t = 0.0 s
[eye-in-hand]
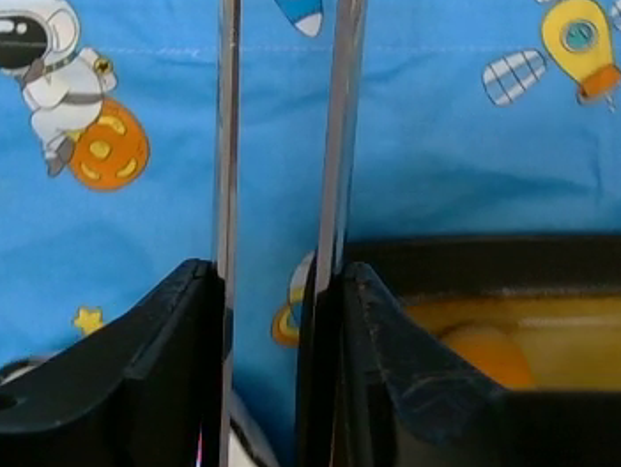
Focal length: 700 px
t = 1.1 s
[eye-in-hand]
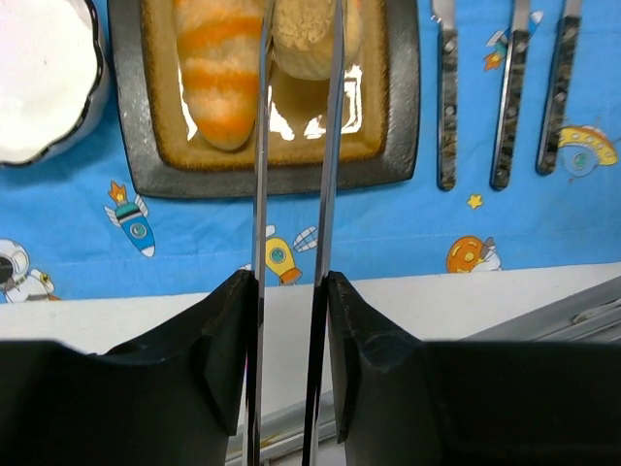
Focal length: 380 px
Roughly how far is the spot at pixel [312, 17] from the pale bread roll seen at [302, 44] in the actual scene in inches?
0.5 in
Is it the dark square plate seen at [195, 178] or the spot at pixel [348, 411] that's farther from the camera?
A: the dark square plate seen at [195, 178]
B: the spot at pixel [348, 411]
A
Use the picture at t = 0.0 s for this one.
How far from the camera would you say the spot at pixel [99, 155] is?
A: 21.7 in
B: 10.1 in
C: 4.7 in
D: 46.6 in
B
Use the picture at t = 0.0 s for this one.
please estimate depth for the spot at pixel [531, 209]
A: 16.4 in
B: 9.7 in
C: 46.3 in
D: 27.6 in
B
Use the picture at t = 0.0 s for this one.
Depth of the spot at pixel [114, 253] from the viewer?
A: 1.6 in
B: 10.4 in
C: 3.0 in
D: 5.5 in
B
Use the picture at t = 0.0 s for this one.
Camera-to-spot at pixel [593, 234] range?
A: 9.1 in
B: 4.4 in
A
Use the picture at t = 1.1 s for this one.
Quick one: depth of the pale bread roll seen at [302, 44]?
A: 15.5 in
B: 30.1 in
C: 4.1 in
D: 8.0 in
D
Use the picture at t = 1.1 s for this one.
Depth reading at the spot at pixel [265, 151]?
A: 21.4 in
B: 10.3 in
B
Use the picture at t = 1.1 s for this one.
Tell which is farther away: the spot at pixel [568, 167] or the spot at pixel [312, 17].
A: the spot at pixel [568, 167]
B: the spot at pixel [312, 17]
A
